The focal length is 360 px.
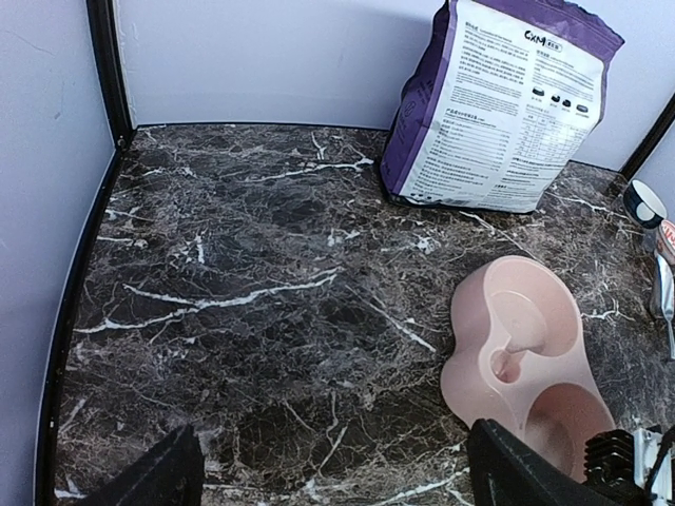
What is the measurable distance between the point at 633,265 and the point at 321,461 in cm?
63.0

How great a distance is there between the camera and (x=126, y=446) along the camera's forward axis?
0.803 feet

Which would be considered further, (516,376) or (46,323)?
(46,323)

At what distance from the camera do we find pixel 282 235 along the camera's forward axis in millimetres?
409

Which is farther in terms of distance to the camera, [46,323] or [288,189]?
[288,189]

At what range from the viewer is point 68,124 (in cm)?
34.8

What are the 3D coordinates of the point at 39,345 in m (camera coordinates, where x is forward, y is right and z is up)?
(0.283, -0.298, -0.093)

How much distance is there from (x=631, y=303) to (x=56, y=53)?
34.54 inches

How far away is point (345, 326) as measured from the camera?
353 mm

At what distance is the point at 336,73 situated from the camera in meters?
0.52

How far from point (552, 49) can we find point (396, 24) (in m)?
0.24

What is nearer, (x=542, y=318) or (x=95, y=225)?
(x=542, y=318)

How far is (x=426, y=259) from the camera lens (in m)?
0.42

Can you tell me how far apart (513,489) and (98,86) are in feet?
1.98

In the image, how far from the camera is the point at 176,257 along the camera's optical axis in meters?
0.37

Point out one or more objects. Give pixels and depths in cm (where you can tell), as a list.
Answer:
- pink double bowl [515,348]
- purple-and-white bag [496,105]: 34.6 cm

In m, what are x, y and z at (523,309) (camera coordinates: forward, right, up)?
(0.364, 0.219, -0.061)

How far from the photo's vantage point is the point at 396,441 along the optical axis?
289mm
